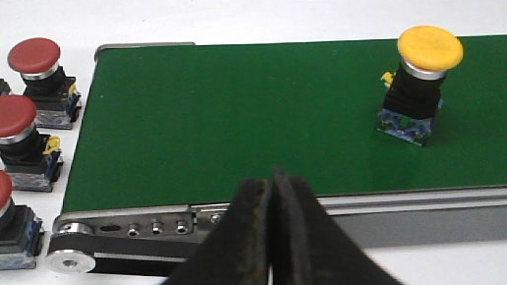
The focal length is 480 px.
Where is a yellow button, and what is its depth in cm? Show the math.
Location: (432, 49)
Edges: (398, 43), (461, 53)
Apparent span = √((461 − 398)² + (53 − 43)²) = 64 px
Actual span ≈ 3.7 cm
Distance = focal length × actual span ÷ apparent span = 480 × 3.7 ÷ 64 = 27.8 cm
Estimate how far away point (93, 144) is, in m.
0.32
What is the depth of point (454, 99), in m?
0.36
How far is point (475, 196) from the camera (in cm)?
31.0
